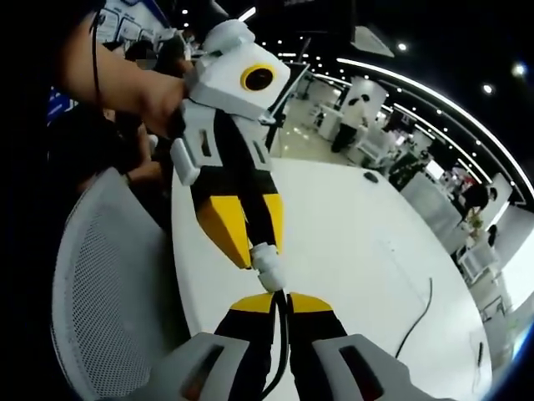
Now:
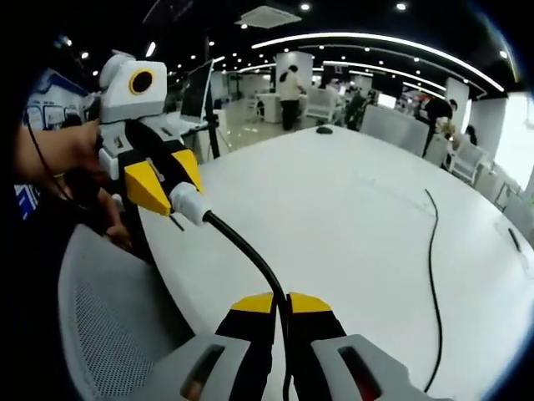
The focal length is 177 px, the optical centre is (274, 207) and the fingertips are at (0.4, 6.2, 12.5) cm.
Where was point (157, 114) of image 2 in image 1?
[253, 119]
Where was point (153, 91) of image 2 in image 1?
[264, 96]
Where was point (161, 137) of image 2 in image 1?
[254, 160]
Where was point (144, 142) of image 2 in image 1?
[235, 158]
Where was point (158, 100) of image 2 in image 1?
[263, 107]
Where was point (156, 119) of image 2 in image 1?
[250, 124]
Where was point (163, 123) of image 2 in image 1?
[256, 134]
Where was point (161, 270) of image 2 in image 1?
[175, 253]
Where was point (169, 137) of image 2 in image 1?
[262, 164]
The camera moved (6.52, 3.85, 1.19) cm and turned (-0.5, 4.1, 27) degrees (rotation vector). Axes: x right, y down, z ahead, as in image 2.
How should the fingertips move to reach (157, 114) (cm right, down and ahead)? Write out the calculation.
Same point in image 1: (253, 119)
Lens distortion: too large to triangulate
Depth ~ 15.7 cm
Right of the camera ~ -14.2 cm
Down from the camera ~ -11.2 cm
From the fingertips = (right, down, depth) - fingertips = (-14.2, -11.2, 15.7) - (0.4, 6.2, 12.5) = (-14.6, -17.4, 3.2) cm
If I closed now, would that point be between the fingertips? no
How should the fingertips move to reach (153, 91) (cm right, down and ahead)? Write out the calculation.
Same point in image 1: (264, 96)
Lens distortion: too large to triangulate
Depth ~ 13.1 cm
Right of the camera ~ -13.5 cm
Down from the camera ~ -13.0 cm
From the fingertips = (right, down, depth) - fingertips = (-13.5, -13.0, 13.1) - (0.4, 6.2, 12.5) = (-13.9, -19.2, 0.6) cm
If I closed now, would that point be between the fingertips? no
